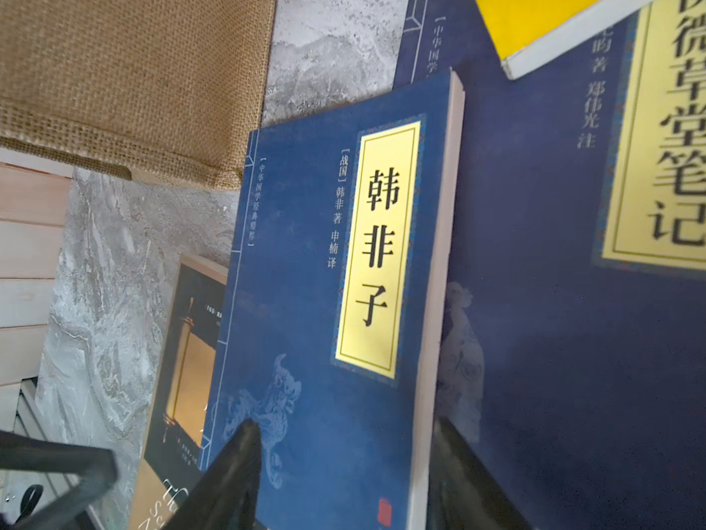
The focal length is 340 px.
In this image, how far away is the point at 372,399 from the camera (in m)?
0.13

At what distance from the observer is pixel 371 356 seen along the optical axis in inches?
5.21

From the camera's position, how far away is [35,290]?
44.2cm

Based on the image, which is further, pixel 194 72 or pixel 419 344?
pixel 194 72

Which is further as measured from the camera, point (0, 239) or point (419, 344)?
point (0, 239)

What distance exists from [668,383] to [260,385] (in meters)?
0.15

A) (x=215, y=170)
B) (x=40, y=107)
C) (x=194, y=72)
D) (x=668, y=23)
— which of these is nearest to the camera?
(x=668, y=23)

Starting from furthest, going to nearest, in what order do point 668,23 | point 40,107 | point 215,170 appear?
point 215,170 → point 40,107 → point 668,23

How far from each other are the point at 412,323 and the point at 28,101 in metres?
0.17

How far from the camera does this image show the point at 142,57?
0.16m

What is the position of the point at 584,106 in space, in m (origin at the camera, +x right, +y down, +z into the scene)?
(0.078, -0.050, 0.111)

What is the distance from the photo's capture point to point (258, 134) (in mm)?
188

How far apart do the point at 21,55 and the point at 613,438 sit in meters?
0.24

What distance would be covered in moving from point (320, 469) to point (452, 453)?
8.2cm

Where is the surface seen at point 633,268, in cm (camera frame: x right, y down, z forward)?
(8.2, 0.1, 9.9)

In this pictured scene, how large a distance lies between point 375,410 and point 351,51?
0.557ft

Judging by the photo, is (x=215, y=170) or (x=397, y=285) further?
(x=215, y=170)

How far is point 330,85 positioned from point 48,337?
1.609 feet

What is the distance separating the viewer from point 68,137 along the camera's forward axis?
0.14m

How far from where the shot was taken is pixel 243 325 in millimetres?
181

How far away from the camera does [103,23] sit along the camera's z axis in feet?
0.46

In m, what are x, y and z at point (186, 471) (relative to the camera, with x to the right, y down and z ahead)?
(-0.112, 0.128, 0.229)

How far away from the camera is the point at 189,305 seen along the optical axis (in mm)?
242
